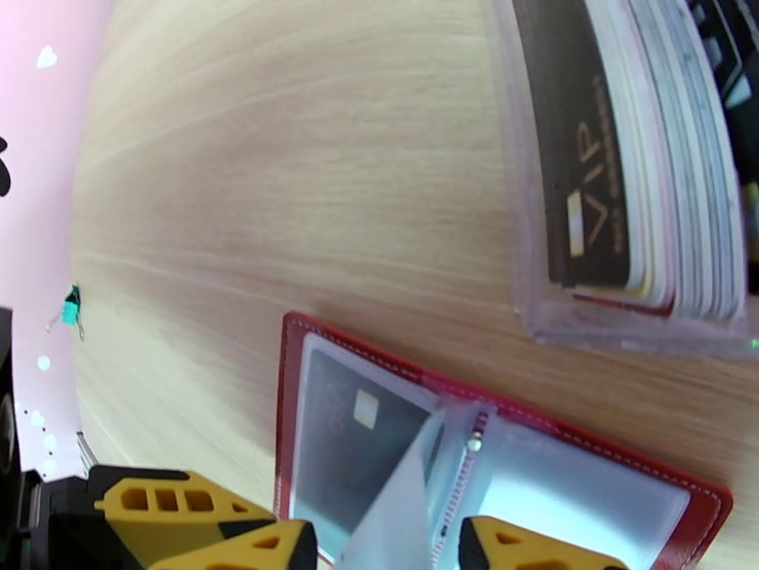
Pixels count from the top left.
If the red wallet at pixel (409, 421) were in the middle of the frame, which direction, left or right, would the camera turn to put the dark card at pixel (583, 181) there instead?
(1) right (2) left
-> 1
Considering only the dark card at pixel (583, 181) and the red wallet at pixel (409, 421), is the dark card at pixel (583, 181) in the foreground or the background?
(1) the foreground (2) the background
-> 1
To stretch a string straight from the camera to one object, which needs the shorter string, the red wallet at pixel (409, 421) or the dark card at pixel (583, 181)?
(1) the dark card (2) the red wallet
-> 1
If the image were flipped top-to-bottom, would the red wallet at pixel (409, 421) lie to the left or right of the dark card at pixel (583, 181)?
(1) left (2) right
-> 1
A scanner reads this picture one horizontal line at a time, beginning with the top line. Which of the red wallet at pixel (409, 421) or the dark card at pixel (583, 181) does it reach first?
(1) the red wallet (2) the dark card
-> 2
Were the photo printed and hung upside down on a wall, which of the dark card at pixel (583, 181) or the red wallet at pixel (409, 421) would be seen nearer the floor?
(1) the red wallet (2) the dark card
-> 2
